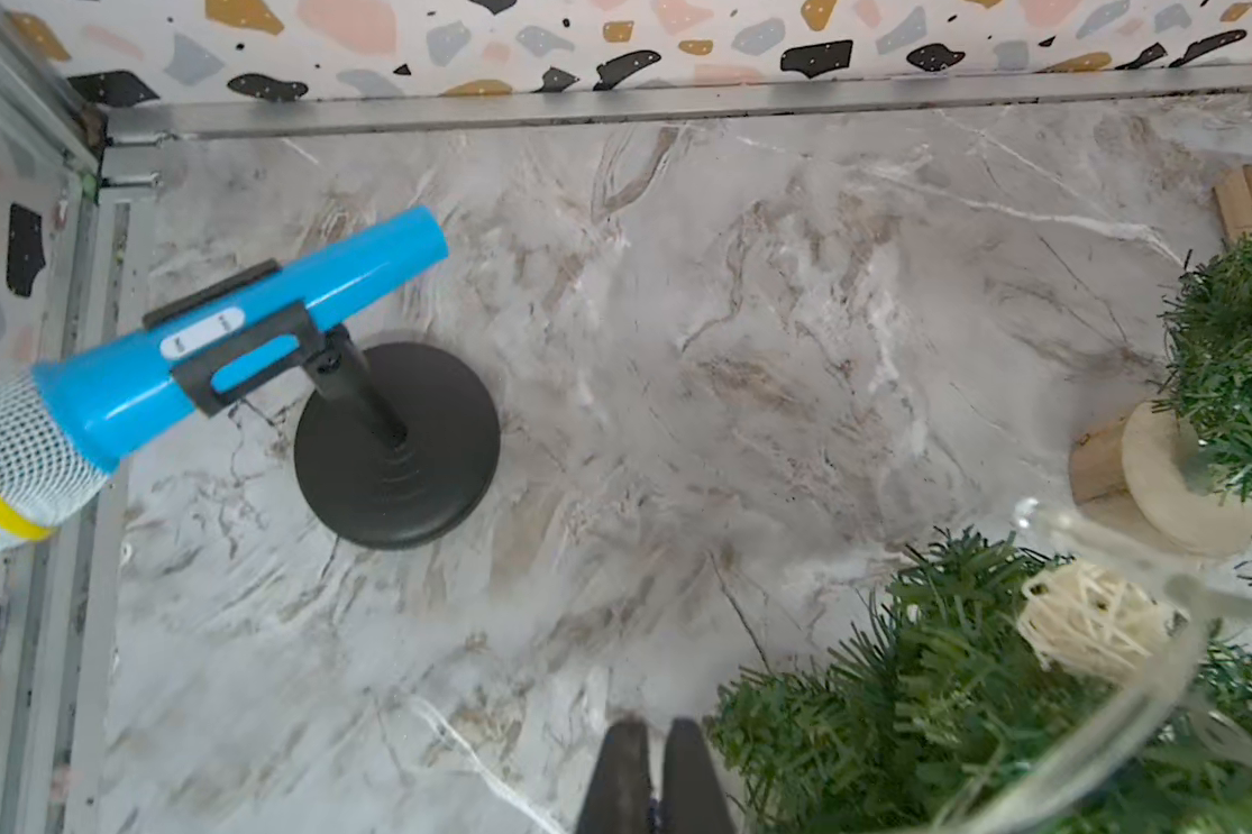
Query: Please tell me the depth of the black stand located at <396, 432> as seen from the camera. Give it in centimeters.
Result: 41.6cm.
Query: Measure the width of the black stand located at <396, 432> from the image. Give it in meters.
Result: Around 0.113m across.
